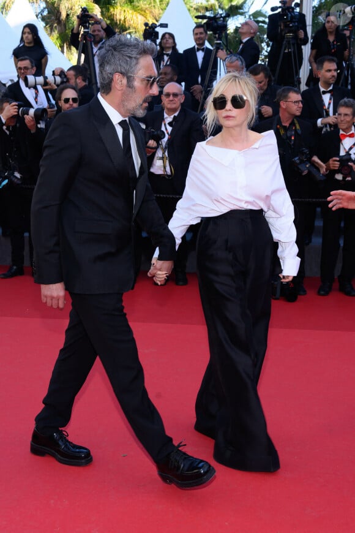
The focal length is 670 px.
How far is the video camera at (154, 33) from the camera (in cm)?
886.7
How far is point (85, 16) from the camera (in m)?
8.602
